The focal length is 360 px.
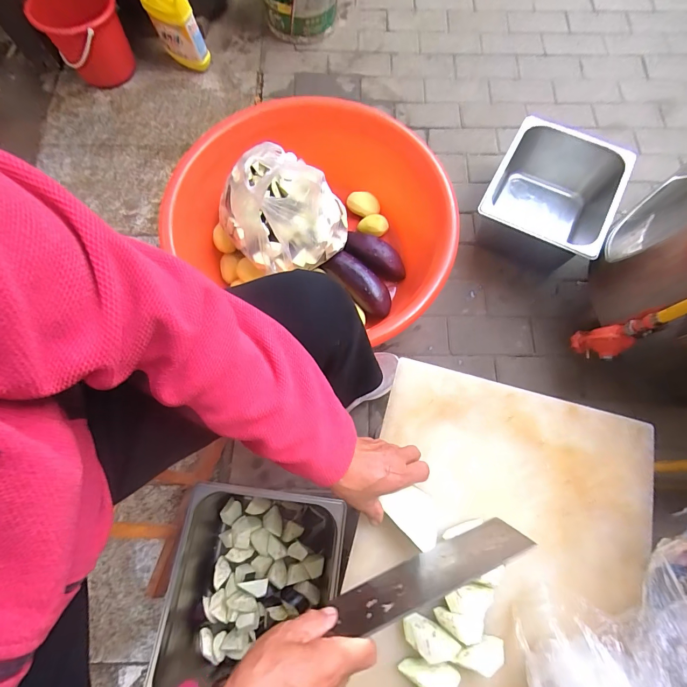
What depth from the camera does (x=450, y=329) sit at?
86.7cm

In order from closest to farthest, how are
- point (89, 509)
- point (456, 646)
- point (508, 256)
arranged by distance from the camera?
1. point (89, 509)
2. point (456, 646)
3. point (508, 256)

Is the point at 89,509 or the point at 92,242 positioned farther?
the point at 89,509

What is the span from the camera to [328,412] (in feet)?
1.195

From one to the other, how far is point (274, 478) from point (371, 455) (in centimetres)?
42.1

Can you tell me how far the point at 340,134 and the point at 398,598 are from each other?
0.905 m

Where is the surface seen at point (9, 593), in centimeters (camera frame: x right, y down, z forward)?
(-17.8, 13.3, 19.0)

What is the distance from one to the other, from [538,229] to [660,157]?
467mm

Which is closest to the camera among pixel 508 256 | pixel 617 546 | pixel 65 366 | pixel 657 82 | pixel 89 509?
pixel 65 366

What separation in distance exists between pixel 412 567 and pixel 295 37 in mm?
1343

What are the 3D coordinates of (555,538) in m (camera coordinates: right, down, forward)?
(0.269, 0.246, 0.452)

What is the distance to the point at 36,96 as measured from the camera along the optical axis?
40.64 inches

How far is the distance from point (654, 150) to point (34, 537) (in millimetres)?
1548

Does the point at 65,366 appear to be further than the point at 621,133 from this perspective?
No

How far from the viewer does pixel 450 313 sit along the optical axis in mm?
882

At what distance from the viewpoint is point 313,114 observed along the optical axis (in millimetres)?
820

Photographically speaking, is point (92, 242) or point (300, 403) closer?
point (92, 242)

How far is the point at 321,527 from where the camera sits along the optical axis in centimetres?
70.6

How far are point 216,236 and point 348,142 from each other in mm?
391

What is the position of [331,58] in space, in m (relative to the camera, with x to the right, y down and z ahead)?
(-0.036, -0.876, 1.097)

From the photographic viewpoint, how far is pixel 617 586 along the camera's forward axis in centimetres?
43.0

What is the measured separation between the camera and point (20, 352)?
0.179m

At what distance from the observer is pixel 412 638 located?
1.324 feet
